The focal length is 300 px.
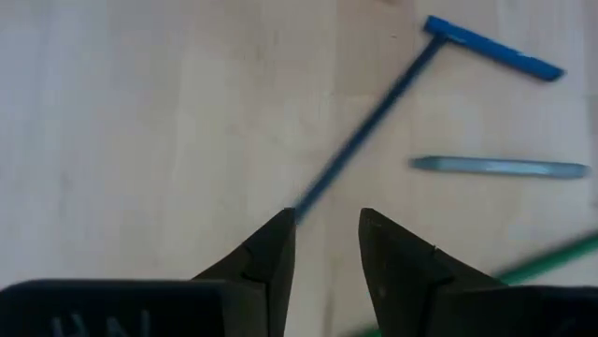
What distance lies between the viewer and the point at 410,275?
6.5 cm

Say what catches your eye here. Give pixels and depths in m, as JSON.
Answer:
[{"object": "long dark pencil", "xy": [354, 143], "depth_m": 0.173}, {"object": "blue crayon", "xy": [493, 49], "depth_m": 0.171}]

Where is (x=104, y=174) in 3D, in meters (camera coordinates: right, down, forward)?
(-0.120, 0.002, 0.182)

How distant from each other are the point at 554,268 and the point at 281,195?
14.8 centimetres

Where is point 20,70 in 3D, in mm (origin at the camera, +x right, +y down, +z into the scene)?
(-184, -66, 196)

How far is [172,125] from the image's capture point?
0.600 feet

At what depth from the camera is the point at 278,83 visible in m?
0.18

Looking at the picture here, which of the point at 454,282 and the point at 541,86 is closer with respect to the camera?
the point at 454,282

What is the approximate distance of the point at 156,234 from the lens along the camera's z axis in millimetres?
175

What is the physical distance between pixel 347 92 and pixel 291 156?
0.05m

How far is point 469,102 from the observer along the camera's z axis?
6.73 inches

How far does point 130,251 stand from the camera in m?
0.17

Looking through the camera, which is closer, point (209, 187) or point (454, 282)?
point (454, 282)

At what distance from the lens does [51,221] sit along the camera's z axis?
181 mm

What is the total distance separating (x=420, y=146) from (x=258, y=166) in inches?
3.66

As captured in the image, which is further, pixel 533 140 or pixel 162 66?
pixel 162 66

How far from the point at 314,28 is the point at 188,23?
8.0cm

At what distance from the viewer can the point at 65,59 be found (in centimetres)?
19.4
